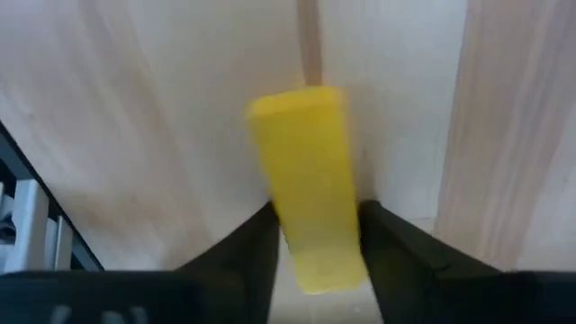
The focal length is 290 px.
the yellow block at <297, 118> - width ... 0.023 meters
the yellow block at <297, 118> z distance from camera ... 0.073 meters
